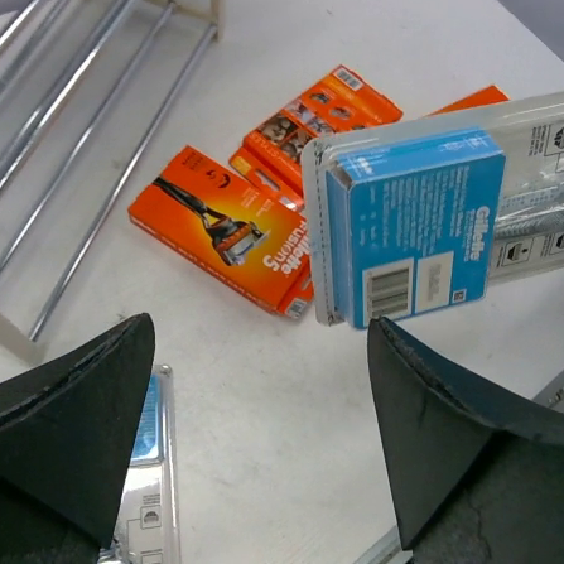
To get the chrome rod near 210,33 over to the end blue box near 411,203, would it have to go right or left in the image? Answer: right
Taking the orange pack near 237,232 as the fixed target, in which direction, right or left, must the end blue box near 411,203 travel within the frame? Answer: left
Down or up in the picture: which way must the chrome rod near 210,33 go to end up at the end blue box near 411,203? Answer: down
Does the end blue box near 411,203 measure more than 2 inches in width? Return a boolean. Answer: True
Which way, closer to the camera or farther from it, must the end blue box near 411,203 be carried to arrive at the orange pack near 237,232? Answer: farther
